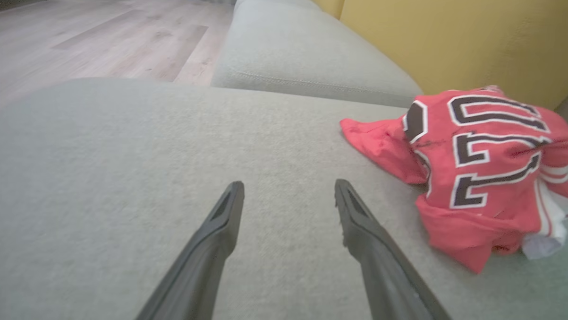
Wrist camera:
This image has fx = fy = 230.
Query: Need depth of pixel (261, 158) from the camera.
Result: 22.2 cm
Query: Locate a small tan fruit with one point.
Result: not in the image
